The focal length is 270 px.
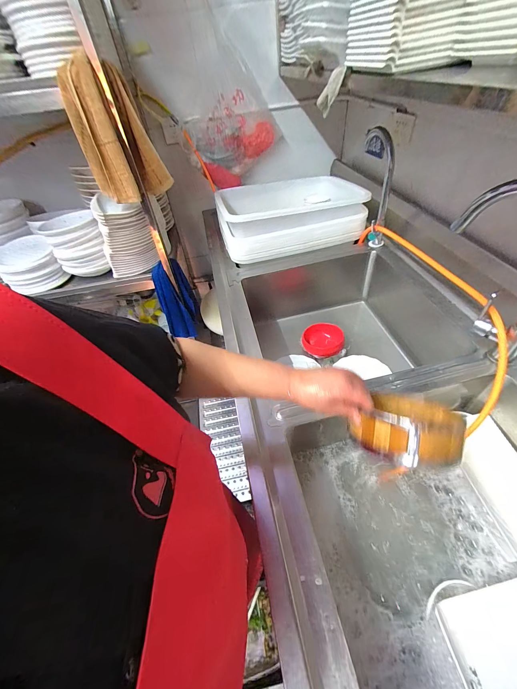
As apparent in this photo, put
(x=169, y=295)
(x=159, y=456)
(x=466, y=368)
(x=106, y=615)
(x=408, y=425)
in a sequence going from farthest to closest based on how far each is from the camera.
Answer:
1. (x=169, y=295)
2. (x=466, y=368)
3. (x=408, y=425)
4. (x=159, y=456)
5. (x=106, y=615)

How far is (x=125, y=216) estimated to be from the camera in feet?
2.800

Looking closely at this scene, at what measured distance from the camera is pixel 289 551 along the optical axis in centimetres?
42.7

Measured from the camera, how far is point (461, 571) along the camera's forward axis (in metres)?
0.524

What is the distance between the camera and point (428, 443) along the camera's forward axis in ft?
1.201

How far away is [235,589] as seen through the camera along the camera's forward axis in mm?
280

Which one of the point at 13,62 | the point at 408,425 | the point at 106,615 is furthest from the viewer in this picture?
the point at 13,62

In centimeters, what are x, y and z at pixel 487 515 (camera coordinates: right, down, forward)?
(48.1, 36.1, 56.6)

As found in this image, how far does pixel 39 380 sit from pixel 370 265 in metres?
1.058

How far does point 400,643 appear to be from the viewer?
463 mm

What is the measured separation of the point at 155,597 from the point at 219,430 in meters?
0.344

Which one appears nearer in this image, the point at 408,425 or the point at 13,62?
the point at 408,425

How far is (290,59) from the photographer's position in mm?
1006

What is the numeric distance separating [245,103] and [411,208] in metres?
0.795

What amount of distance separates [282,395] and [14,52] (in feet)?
3.496

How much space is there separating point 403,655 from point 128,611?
55.4 centimetres

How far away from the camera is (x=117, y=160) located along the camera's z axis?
75.2 centimetres

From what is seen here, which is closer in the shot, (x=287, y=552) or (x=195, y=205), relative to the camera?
(x=287, y=552)

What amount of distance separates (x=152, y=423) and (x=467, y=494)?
71.2cm

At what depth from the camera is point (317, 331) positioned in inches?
39.35

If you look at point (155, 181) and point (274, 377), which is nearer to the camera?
point (274, 377)

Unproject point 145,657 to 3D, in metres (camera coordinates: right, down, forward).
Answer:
(-0.074, 0.205, 0.176)

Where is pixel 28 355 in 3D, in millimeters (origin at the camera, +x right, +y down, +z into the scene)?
(-153, 7, 179)
